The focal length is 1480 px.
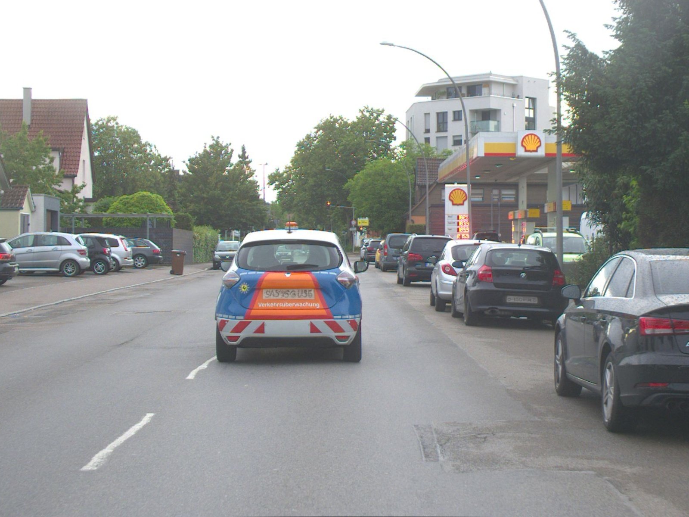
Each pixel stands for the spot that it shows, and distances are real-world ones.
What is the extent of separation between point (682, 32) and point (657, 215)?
13.3ft

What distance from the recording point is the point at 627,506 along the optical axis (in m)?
8.26

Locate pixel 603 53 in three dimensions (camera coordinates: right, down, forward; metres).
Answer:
(4.48, -3.52, 25.54)

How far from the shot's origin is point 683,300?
10739 mm

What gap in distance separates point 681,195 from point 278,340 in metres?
12.5

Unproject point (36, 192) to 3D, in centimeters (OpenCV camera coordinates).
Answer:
(-1389, -296, 6658)

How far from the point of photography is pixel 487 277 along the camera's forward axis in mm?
24250

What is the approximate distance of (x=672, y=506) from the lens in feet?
27.2

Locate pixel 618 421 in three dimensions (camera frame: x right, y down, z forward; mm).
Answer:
(2059, 1216, 11099)

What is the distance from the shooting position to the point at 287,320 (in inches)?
642

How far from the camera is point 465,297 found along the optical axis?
1085 inches

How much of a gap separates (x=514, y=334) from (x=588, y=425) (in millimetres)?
10621

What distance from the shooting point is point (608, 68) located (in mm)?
25717

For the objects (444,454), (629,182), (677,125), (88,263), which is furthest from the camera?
(88,263)

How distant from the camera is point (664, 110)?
23943 millimetres

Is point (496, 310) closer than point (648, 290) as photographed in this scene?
No

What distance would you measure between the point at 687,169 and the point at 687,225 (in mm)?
2925

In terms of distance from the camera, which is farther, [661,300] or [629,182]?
[629,182]

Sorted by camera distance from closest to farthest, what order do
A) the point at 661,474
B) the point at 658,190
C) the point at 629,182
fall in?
the point at 661,474 < the point at 658,190 < the point at 629,182

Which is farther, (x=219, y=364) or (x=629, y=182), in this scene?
(x=629, y=182)

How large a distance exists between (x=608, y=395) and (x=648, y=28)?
14925 millimetres

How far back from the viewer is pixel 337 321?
53.6 ft

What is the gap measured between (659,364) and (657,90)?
45.6 feet
